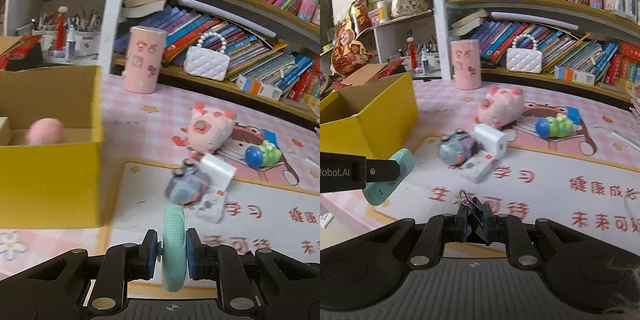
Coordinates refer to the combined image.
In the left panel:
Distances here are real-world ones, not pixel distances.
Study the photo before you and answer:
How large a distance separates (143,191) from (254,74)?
1.973 ft

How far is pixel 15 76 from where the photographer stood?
313 millimetres

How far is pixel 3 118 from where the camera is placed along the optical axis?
0.322 metres

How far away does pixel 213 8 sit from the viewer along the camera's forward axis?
22.33 inches

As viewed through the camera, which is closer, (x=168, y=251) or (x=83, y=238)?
(x=168, y=251)

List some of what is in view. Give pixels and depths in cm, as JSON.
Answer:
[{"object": "pink-checked table", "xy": [148, 124], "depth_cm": 47.0}]

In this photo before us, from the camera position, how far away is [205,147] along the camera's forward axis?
0.392 metres

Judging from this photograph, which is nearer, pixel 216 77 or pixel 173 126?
pixel 173 126

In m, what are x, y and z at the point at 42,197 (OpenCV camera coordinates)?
(-0.116, 0.035, 0.210)

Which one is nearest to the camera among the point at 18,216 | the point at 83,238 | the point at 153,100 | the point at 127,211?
the point at 18,216

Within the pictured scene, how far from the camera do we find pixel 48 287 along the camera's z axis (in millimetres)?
61

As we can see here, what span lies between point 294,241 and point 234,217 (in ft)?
0.348

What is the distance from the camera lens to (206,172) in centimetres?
33.8

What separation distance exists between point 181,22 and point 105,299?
2.444ft

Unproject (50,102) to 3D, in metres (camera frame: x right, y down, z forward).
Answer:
(-0.185, -0.100, 0.361)

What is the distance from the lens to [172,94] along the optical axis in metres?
0.623

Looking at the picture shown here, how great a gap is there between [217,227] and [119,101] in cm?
36.4

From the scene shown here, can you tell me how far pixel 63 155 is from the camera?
0.186 meters
